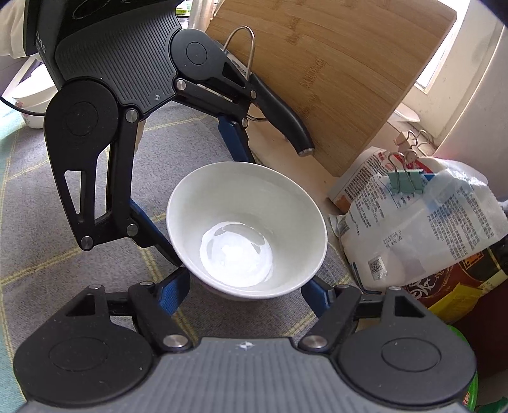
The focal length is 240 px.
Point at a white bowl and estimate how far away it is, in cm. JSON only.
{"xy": [246, 230], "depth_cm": 17.8}
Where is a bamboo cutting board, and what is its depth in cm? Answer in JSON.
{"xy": [343, 62], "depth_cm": 19.4}
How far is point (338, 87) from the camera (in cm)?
20.5
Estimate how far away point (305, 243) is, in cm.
15.1
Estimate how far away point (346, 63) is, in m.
0.192
